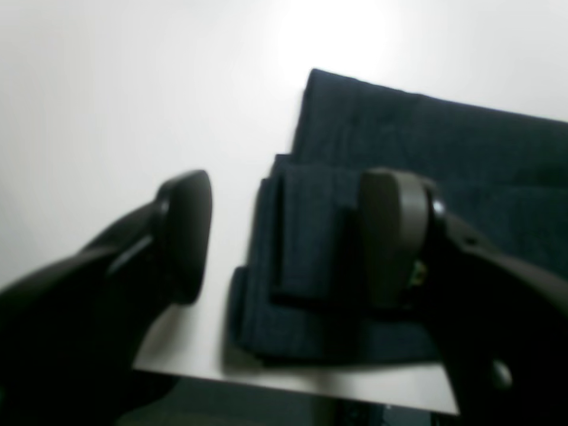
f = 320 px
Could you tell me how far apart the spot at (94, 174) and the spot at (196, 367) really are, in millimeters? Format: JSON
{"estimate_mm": 102}
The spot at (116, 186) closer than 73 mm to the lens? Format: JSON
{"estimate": false}
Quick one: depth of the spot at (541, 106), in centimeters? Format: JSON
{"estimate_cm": 15.9}
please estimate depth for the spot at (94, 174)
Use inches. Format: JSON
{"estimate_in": 6.0}
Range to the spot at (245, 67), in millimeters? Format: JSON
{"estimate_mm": 155}
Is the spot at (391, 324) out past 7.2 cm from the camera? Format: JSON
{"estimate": true}
